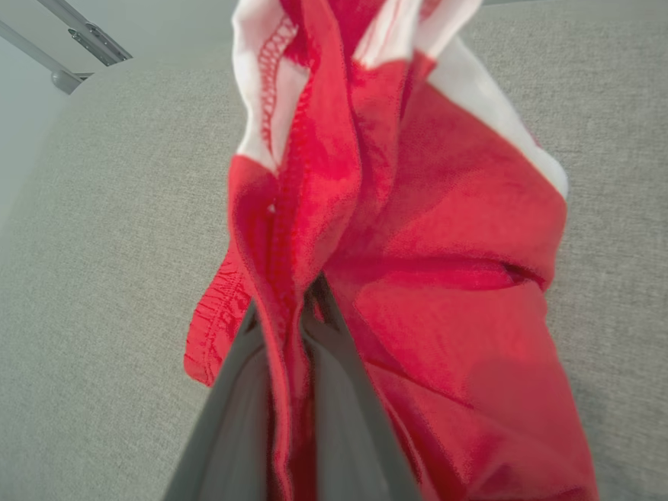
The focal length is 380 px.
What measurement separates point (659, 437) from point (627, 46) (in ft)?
0.678

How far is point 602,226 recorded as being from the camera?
0.643 ft

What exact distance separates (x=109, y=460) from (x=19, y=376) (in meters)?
0.151

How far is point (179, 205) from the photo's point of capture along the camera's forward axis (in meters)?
0.300

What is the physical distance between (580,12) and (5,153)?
3.201ft

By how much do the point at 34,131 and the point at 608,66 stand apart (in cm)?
98.6

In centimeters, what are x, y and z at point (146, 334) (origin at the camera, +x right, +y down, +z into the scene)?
(-13.9, 6.3, 26.5)

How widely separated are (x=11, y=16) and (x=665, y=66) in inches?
42.39

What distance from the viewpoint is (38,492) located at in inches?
10.44

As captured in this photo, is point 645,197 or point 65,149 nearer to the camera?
point 645,197

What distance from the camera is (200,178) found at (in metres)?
0.304

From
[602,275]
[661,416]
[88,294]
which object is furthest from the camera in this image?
[88,294]

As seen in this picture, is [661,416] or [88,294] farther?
[88,294]

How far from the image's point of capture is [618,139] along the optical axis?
0.212 meters

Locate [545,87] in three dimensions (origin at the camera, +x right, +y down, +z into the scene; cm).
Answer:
(12.4, -9.6, 23.8)

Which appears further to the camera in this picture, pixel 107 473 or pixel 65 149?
pixel 65 149

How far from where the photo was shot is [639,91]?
0.220 m

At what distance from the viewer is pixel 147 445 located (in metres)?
0.237

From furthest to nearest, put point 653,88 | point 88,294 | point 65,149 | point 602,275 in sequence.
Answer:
point 65,149, point 88,294, point 653,88, point 602,275

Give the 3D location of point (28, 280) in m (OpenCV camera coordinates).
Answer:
(-0.316, 0.032, 0.350)

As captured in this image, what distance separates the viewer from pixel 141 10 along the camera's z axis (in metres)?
0.687

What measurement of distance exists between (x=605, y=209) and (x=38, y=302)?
1.456 feet

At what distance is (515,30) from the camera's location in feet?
0.846
